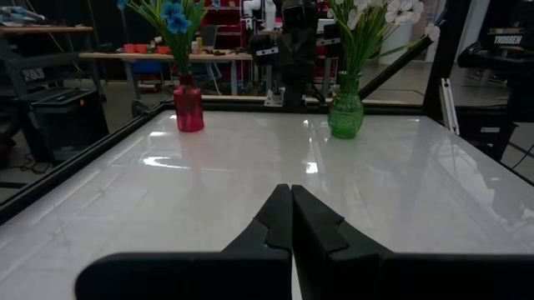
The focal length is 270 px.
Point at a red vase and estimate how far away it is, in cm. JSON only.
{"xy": [188, 106], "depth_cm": 59.0}
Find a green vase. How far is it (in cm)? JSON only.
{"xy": [345, 117], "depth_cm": 57.1}
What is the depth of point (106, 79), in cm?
488.6
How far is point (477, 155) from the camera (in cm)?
51.9
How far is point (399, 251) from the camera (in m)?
0.30
